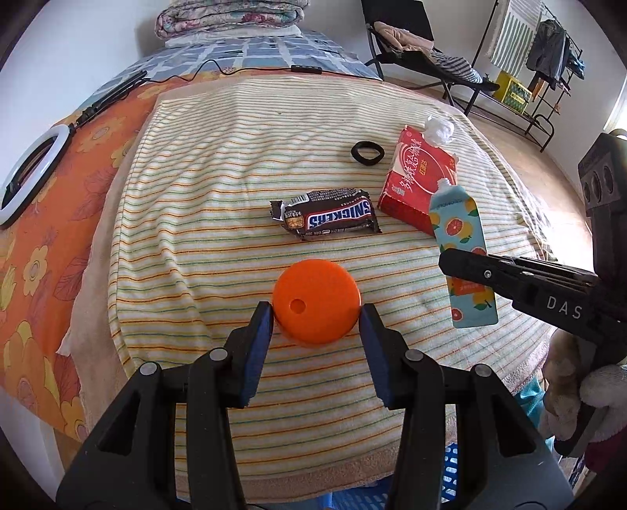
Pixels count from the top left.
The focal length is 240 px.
(1) What is the distance between the camera and the orange round lid, in cm? Just the number.
Solution: 11.3
(2) I'm about to grab the orange round lid. How wide is it, in cm? Just the number.
Solution: 4.3
(3) the depth at the striped blanket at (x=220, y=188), in cm? Just the number.
Solution: 18.5
